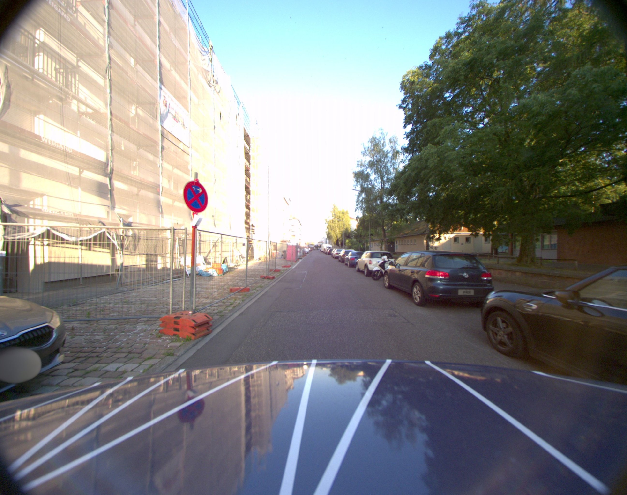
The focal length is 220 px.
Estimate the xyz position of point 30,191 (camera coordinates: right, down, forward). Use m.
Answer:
(-8.84, -1.82, 6.85)

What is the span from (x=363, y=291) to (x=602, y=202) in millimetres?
18168

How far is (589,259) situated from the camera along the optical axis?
16.8 m

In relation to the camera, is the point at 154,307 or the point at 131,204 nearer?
the point at 154,307

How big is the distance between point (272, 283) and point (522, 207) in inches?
496

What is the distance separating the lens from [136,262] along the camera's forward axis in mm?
10814

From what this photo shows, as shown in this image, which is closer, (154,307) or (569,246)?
(154,307)

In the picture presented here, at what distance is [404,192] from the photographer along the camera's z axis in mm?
12469

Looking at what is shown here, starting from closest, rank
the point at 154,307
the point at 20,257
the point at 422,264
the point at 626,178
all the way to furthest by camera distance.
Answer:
the point at 422,264
the point at 154,307
the point at 20,257
the point at 626,178

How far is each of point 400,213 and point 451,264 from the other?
7.77 metres

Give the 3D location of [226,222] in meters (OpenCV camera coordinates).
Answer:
(-8.69, -2.71, 21.74)

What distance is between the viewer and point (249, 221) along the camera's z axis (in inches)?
1163

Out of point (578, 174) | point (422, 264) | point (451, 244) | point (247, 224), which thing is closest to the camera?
point (422, 264)

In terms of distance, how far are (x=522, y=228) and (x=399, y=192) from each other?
5964 millimetres

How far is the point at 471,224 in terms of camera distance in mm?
11776

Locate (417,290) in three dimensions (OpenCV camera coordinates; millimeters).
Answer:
(2684, 1058, 5754)

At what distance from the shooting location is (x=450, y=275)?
206 inches

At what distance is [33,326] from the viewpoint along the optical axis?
2.57 m

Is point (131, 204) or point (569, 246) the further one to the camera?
point (569, 246)

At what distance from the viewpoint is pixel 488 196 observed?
439 inches

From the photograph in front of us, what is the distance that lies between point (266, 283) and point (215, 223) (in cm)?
812

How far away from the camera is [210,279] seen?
11.5m

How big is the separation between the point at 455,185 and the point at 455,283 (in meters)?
6.75
